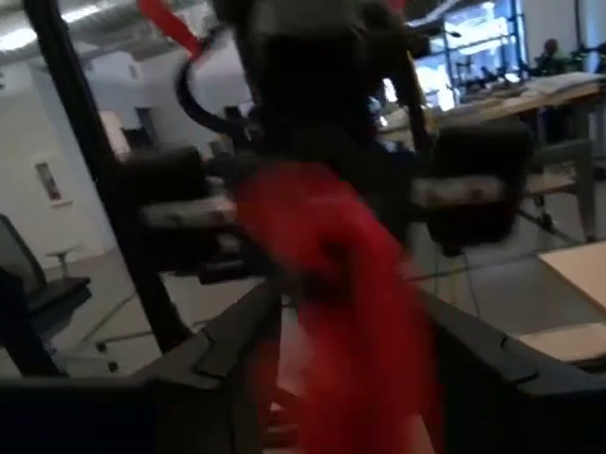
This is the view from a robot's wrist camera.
What depth would a depth sensor at the camera report for point (554, 172)? Tell me briefly.
Maybe 260.1 cm.
what is distance between point (554, 172) and point (413, 211)
Answer in a sentence.
It comes to 288.2 cm.
Give me the range from the camera to point (97, 133). Tell me briefly.
About 58.0 cm.
Point (500, 104) closer than 100 cm to the lens?
No
how far apart point (265, 29) and point (94, 327)
Tell me briefly.
Roughly 380.7 cm in a straight line.
Point (66, 87) closer than 30 cm to the lens?
No
Based on this photo, what's the distance between point (97, 133) and point (66, 87)? Tell me briefly.
Roughly 7.1 cm in a straight line.
